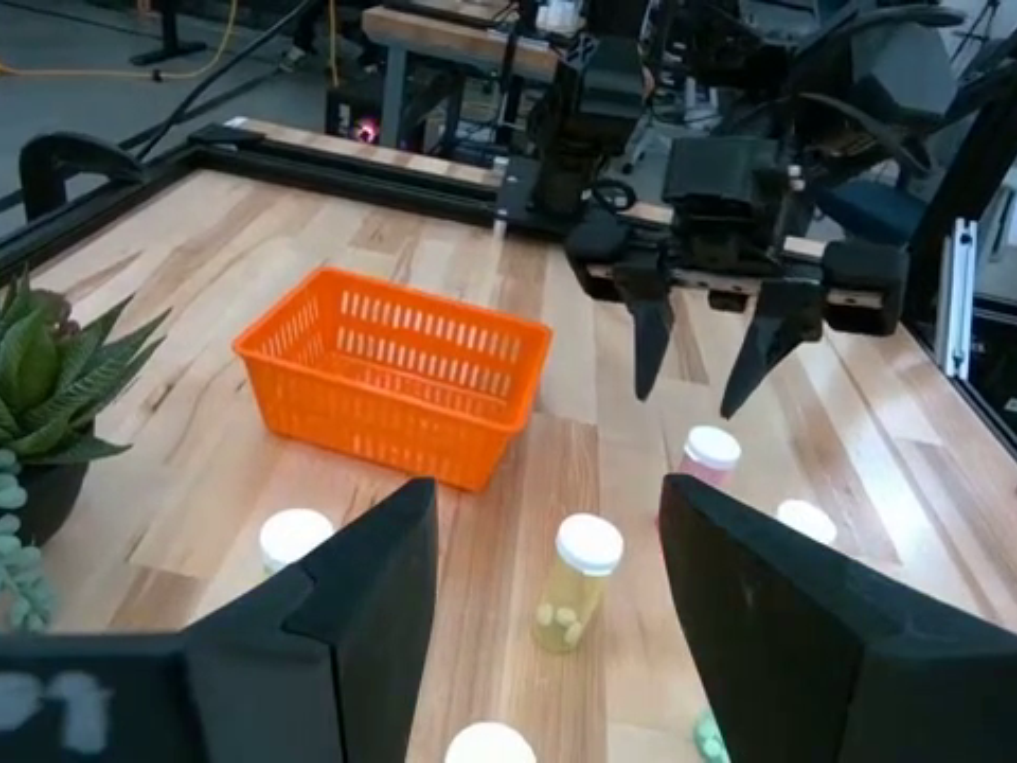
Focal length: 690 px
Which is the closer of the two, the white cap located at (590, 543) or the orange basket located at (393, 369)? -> white cap
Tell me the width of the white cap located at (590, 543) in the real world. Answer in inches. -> 1.0
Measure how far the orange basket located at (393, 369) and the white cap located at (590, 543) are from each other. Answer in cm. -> 21.5
